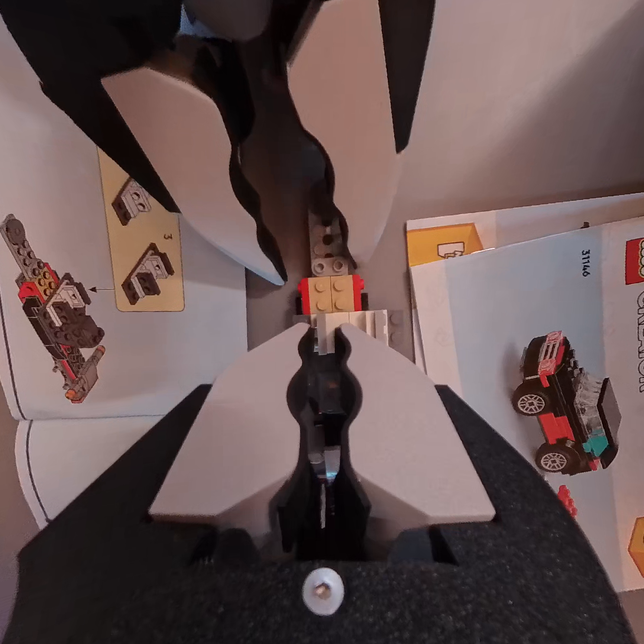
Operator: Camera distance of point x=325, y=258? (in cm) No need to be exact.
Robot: 16 centimeters
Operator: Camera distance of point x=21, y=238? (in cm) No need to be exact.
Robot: 17 centimeters
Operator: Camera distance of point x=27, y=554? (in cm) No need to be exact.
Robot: 17 centimeters
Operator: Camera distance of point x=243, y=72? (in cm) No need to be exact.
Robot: 16 centimeters
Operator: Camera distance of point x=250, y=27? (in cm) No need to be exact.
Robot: 12 centimeters
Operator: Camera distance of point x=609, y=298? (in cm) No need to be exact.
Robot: 16 centimeters
